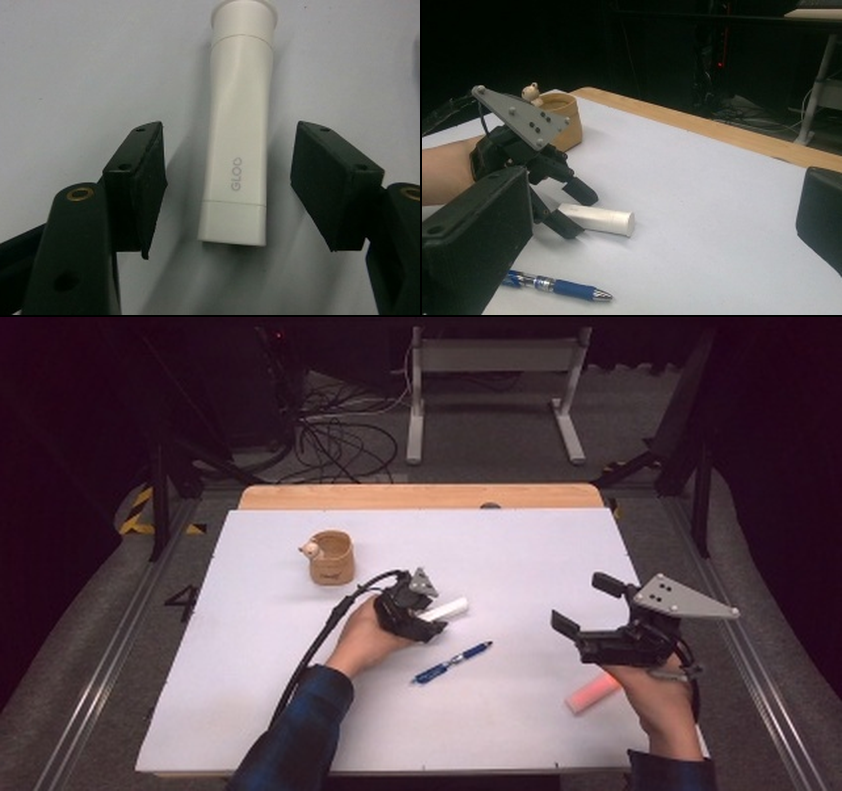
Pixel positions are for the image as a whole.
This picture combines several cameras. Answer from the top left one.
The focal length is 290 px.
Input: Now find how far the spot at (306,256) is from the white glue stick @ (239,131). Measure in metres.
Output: 0.048 metres
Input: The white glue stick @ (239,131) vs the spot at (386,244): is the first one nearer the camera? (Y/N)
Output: N
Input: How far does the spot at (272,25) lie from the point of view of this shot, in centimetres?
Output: 10.8 centimetres
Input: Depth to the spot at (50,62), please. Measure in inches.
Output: 5.0 inches
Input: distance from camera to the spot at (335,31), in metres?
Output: 0.129 metres
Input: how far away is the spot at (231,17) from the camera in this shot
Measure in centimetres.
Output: 10.4 centimetres
